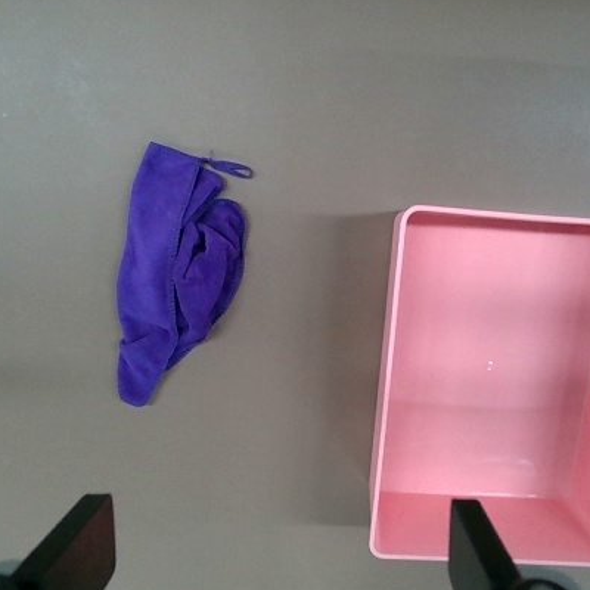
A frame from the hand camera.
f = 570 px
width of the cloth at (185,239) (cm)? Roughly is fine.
11 centimetres
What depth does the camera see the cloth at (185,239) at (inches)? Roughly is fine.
21 inches
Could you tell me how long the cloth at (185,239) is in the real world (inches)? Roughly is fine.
8 inches
